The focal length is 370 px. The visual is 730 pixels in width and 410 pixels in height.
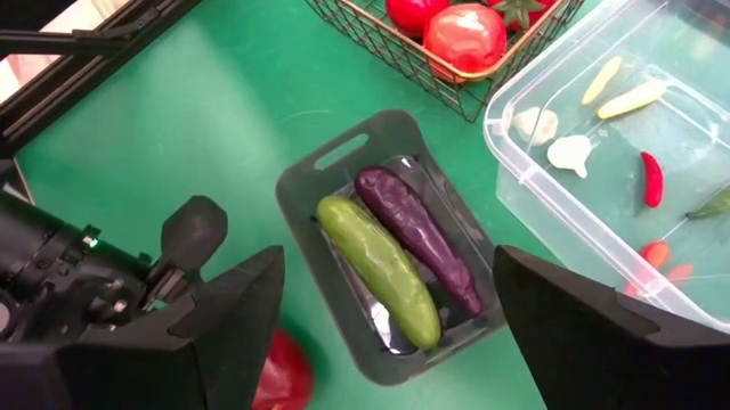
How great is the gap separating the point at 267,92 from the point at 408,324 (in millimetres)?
325

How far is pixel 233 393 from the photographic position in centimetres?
7.4

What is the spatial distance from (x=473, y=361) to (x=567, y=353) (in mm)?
280

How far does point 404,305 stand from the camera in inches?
12.27

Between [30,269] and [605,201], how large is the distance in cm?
44.0

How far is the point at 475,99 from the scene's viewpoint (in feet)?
1.309

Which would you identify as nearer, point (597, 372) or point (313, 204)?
point (597, 372)

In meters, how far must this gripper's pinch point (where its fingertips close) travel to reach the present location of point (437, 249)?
0.226

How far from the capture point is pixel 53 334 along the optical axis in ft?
0.701

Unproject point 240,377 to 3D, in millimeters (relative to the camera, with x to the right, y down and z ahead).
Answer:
(-26, 36, 78)

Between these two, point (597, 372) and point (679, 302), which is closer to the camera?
point (597, 372)

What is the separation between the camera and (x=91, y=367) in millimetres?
40

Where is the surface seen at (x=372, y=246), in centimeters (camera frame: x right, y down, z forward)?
(0.7, 3.7, 33.0)

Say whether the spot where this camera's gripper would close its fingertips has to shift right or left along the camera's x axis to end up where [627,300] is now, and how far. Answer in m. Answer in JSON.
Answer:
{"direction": "right", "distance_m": 0.041}

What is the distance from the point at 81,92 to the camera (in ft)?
1.783

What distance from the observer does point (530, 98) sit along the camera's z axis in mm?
250

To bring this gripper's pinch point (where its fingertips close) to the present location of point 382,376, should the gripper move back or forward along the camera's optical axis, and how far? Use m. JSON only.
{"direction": "forward", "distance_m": 0.170}

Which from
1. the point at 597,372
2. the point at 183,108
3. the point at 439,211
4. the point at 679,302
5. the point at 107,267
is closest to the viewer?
the point at 597,372

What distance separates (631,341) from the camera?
0.061 m

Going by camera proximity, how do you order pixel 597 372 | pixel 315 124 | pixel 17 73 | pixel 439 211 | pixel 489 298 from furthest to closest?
1. pixel 17 73
2. pixel 315 124
3. pixel 439 211
4. pixel 489 298
5. pixel 597 372

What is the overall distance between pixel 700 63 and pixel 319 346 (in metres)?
0.460

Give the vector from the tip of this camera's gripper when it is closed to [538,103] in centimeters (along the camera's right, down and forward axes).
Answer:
(11.3, -9.0, 15.3)

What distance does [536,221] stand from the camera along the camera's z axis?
1.066 ft

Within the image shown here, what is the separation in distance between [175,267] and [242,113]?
10.31 inches

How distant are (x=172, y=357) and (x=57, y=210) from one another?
0.580 meters

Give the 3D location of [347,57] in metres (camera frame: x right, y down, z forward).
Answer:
(-0.020, -0.178, 0.451)
